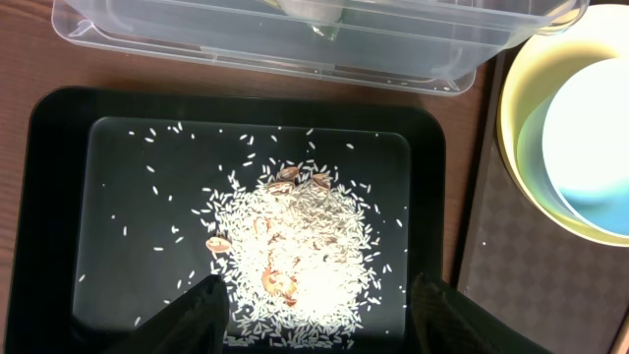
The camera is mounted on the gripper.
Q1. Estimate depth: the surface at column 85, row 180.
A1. 237 mm.

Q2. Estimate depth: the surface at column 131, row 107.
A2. 227 mm.

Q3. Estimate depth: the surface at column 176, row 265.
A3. 236 mm.

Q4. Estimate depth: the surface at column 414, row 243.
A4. 242 mm.

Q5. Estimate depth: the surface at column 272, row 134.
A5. 246 mm.

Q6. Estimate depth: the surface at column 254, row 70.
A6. 247 mm.

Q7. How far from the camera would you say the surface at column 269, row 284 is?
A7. Its depth is about 237 mm.

